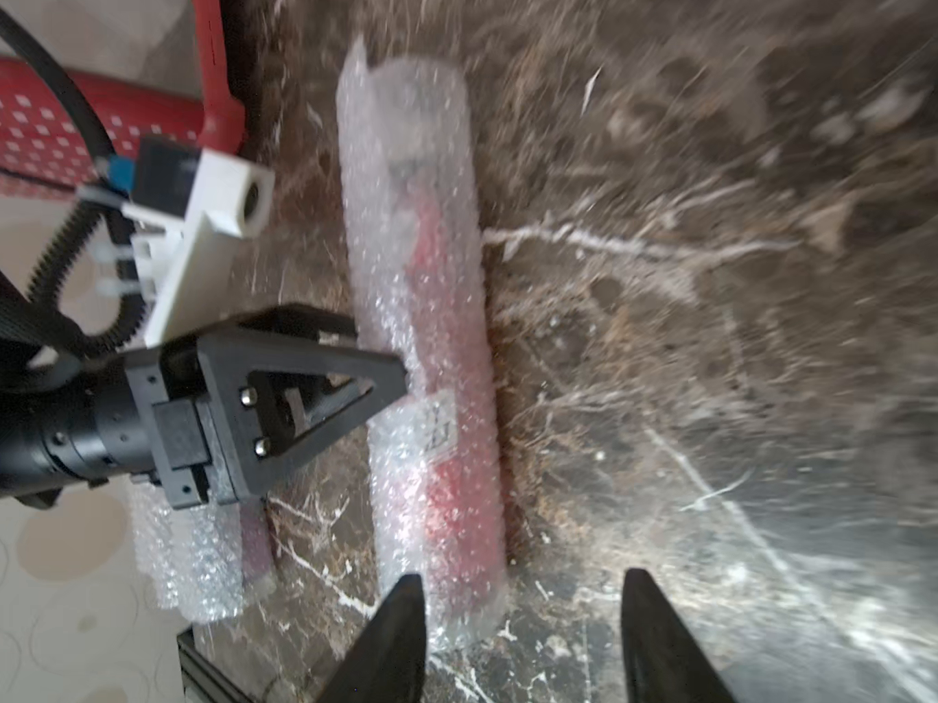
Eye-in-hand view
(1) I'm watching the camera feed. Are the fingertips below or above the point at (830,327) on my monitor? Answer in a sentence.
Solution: The fingertips appear below the point at (830,327) in the photo.
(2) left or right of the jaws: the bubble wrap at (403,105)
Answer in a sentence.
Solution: To center on the bubble wrap at (403,105), the arm must translate left.
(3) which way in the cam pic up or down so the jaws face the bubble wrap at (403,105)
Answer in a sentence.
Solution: To be aimed dead at the bubble wrap at (403,105), I should move in my camera view up.
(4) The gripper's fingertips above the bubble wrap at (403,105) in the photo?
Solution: No.
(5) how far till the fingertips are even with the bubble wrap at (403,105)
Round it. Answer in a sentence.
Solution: Moving straight along its axis, the tool tip reaches the level of the bubble wrap at (403,105) after 16 centimetres.
